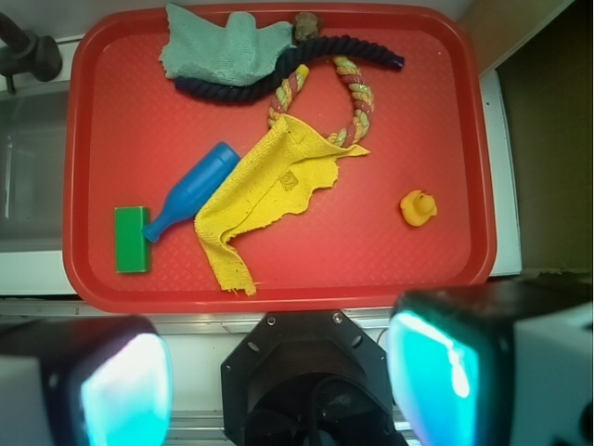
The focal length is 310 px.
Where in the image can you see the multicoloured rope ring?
(355, 94)

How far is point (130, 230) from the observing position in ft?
0.891

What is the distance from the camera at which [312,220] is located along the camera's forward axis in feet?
0.950

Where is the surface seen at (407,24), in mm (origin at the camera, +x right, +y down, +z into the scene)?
(129, -208, 299)

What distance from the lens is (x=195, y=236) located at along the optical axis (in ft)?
0.929

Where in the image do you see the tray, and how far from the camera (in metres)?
[278,279], 0.285 metres

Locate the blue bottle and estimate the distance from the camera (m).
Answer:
(192, 190), 0.267 m

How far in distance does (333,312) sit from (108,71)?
1.050ft

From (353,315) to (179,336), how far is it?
0.540ft

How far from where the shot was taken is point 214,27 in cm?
28.9

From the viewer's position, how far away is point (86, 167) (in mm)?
283

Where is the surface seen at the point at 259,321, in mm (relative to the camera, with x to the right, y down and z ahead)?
(-20, 82, 265)

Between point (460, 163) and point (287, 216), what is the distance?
0.181 metres

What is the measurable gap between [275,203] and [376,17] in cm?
21.4

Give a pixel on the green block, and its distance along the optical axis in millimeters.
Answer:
[132, 239], 271 millimeters

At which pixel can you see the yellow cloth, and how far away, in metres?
(264, 190), 0.283 metres

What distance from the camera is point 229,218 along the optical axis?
10.94 inches

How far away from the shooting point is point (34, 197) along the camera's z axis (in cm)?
29.2

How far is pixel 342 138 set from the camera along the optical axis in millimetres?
278

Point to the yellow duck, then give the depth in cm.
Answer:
(418, 206), 28.1 cm
